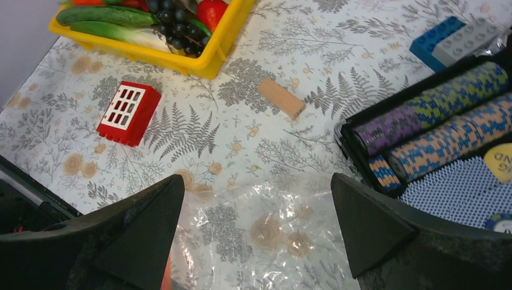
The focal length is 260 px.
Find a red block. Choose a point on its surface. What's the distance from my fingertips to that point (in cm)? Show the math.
Where the fingertips would meet: pixel (257, 180), depth ≈ 14.9 cm
Red block: pixel (134, 103), depth ≈ 41.5 cm
Forward = object depth - fingertip depth = 41.5 - 14.9 = 26.6 cm
Right of the fingertips ≈ -19.8 cm
Down from the fingertips ≈ -9.0 cm
Straight-line distance = √(forward² + right² + down²) = √(26.6² + (-19.8)² + (-9.0)²) = 34.4 cm
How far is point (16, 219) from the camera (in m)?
0.408
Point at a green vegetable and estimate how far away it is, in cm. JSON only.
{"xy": [141, 36], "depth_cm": 43.1}
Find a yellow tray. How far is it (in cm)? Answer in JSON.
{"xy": [201, 66], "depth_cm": 37.7}
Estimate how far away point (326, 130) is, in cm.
35.9
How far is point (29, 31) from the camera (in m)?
0.598
